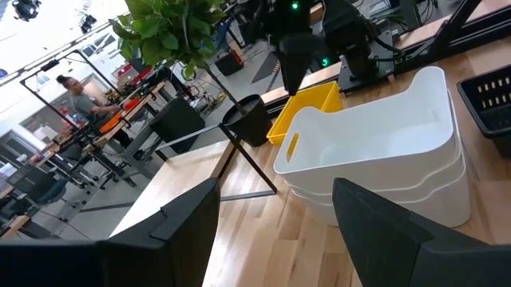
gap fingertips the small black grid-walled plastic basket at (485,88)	386 mm.
